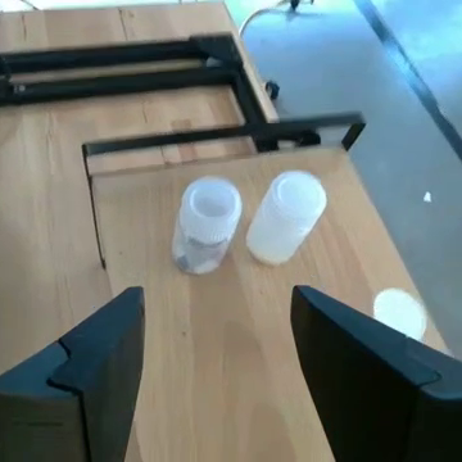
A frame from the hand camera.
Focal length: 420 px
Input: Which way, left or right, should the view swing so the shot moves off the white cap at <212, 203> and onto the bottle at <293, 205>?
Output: right
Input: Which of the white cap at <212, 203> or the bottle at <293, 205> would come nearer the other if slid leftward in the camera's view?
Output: the bottle
